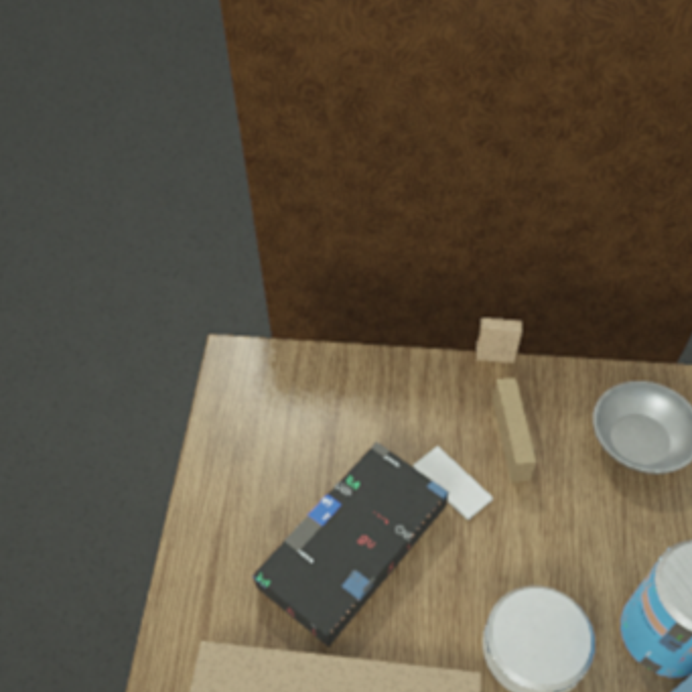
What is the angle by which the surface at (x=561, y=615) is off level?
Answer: approx. 0°
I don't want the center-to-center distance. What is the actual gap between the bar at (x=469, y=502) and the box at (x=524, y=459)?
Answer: approx. 26 millimeters
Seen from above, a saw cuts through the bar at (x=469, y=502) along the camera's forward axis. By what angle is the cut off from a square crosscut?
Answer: approx. 50°
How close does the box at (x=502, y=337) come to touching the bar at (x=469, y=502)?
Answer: approx. 113 millimeters
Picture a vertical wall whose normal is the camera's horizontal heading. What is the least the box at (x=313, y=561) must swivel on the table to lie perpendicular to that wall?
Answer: approx. 41°
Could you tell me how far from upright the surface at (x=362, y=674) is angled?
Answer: approx. 90°
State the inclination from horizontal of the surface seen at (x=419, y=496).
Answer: approx. 0°
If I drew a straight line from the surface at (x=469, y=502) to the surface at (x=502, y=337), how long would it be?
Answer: approx. 169 millimeters
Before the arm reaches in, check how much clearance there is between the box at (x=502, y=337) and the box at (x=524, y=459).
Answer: approx. 44 millimeters
